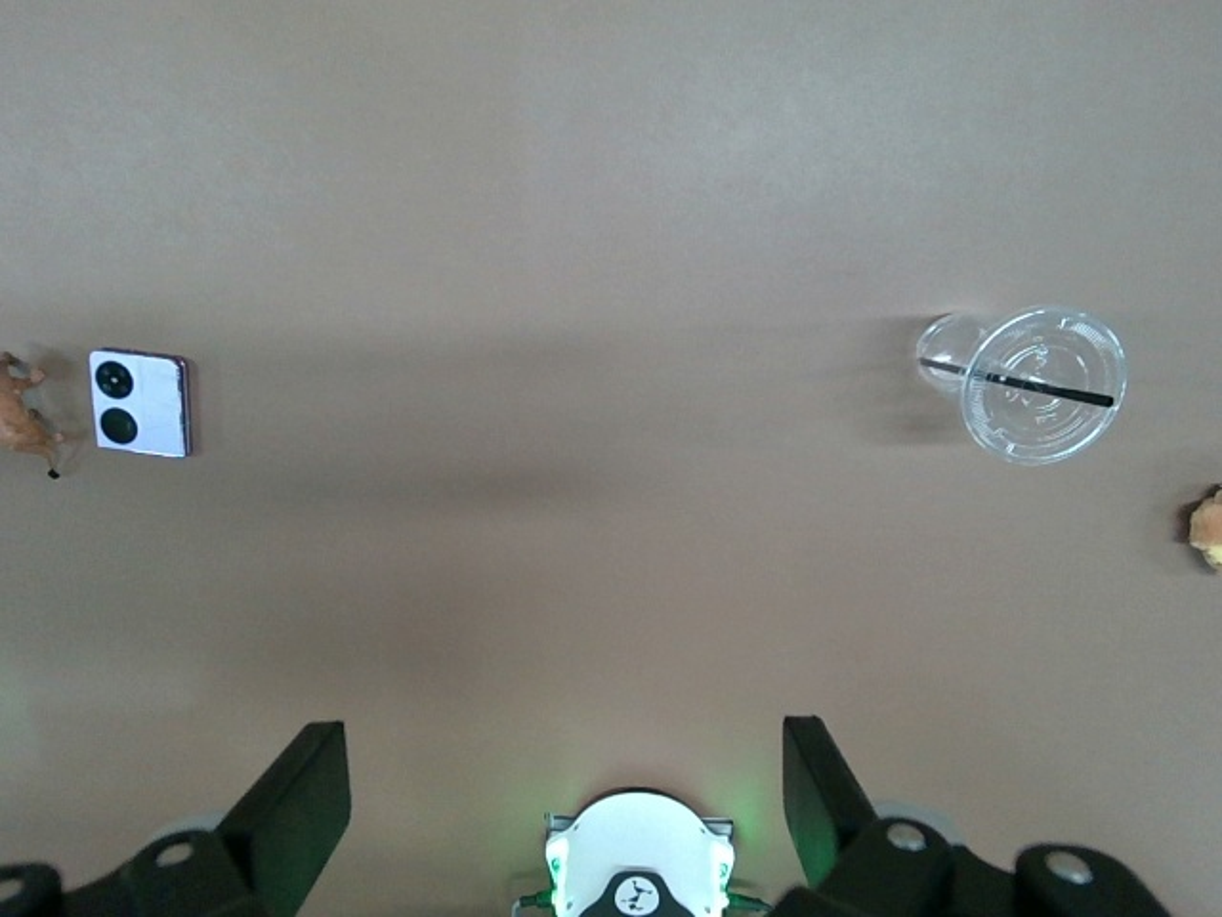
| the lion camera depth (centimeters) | 61.4 |
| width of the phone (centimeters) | 8.2 |
